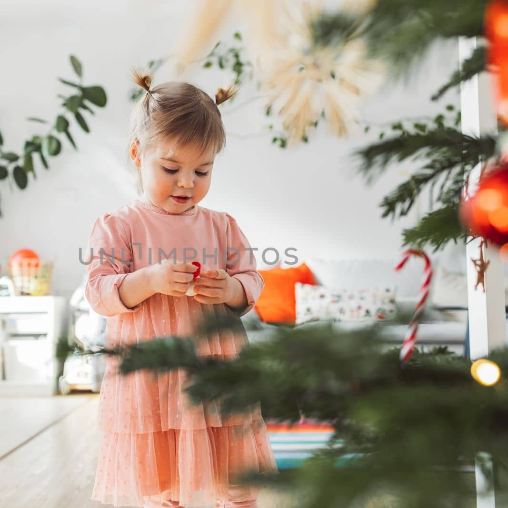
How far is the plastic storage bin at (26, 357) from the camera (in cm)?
374.8
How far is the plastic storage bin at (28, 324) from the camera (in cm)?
377.9
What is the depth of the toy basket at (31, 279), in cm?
384.8
